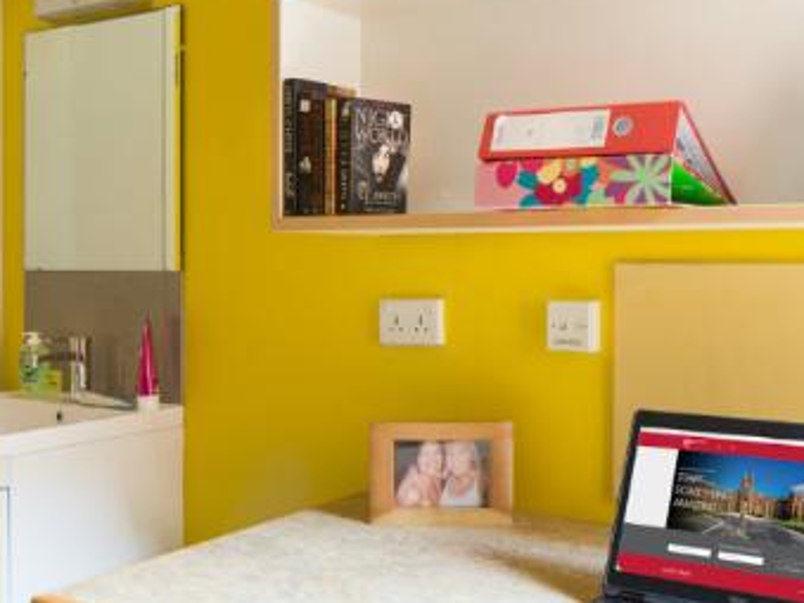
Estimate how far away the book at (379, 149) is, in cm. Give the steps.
Opposite edges: (376, 99), (371, 215)
True size ≈ 19.8 cm
Apparent size = √((376 − 371)² + (215 − 99)²) = 116 px
Focal length ≈ 1100 px
Distance from the camera = focal length × true size ÷ apparent size = 1100 × 19.8 ÷ 116 = 187.8 cm
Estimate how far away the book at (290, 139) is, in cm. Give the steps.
Opposite edges: (290, 78), (289, 215)
True size ≈ 23.1 cm
Apparent size = √((290 − 289)² + (215 − 78)²) = 137 px
Distance from the camera = focal length × true size ÷ apparent size = 1100 × 23.1 ÷ 137 = 185.5 cm
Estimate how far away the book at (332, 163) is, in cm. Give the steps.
Opposite edges: (332, 94), (330, 215)
True size ≈ 20.3 cm
Apparent size = √((332 − 330)² + (215 − 94)²) = 121 px
Distance from the camera = focal length × true size ÷ apparent size = 1100 × 20.3 ÷ 121 = 184.5 cm
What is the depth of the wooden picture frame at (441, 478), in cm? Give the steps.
Opposite edges: (369, 471), (514, 471)
True size ≈ 24.6 cm
Apparent size = 514 − 369 = 145 px
Distance from the camera = focal length × true size ÷ apparent size = 1100 × 24.6 ÷ 145 = 186.6 cm
